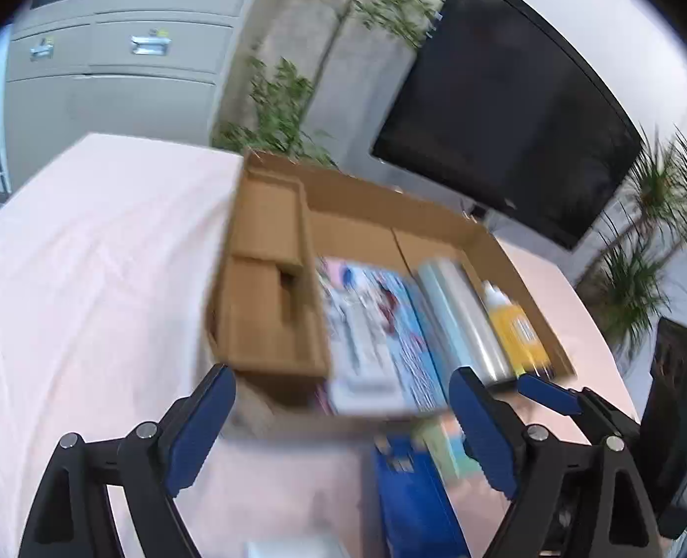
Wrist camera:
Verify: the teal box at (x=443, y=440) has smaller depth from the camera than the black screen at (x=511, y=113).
yes
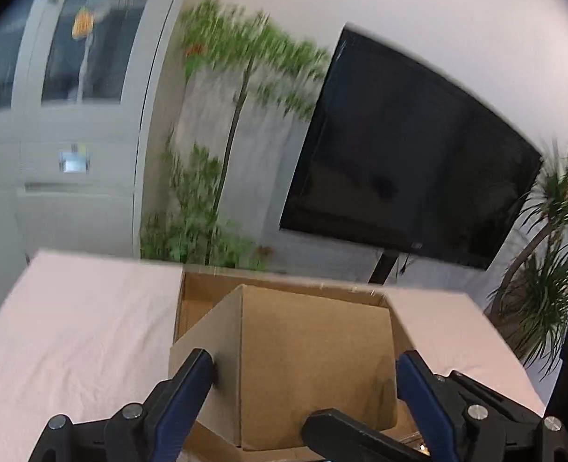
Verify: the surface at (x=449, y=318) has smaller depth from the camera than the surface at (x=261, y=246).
yes
